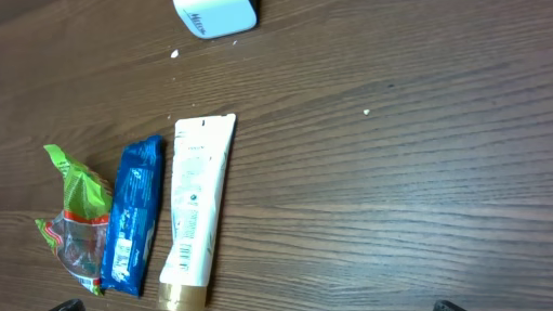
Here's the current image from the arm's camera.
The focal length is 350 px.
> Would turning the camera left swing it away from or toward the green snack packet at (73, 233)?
Toward
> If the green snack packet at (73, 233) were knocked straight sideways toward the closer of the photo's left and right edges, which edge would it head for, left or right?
Left
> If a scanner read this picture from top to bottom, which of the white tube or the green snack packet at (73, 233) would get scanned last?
The green snack packet
